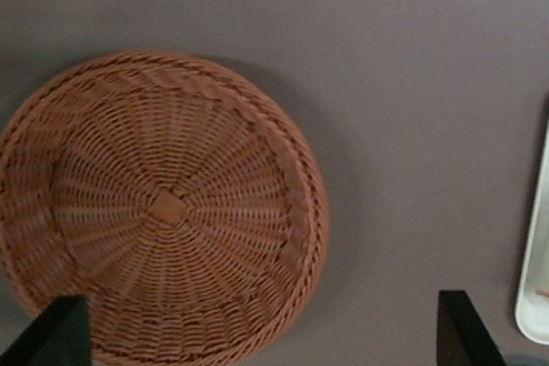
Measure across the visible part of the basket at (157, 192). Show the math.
Physical size ≈ 29.0 cm
Edge pixels: (18, 112), (300, 310)
Size in the image = √((300 − 18)² + (310 − 112)²) = 345 px
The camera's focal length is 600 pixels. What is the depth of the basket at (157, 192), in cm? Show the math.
Distance from the camera = focal length × physical size ÷ size in the image = 600 × 29.0 ÷ 345 = 50.4 cm
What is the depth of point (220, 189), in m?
0.54
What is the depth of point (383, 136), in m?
0.55
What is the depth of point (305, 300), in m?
0.52
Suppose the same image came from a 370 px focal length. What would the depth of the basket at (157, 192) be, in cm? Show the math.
Distance from the camera = focal length × physical size ÷ size in the image = 370 × 29.0 ÷ 345 = 31.1 cm
